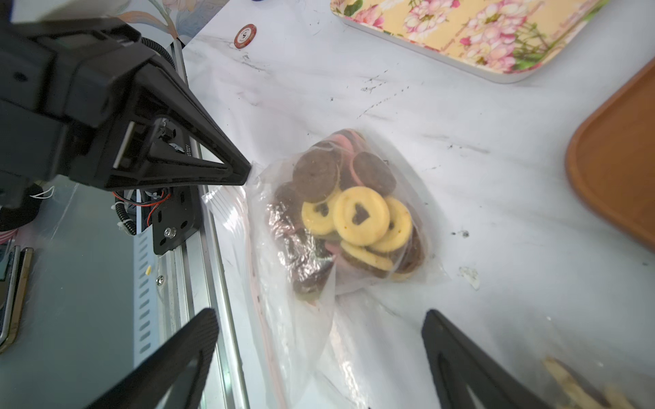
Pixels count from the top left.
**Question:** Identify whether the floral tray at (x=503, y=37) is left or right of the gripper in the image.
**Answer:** right

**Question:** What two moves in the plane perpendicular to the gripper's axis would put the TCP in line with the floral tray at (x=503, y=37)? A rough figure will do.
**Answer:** right 13 centimeters / up 11 centimeters

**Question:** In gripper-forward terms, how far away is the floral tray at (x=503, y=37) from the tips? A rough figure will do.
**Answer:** approximately 14 centimeters

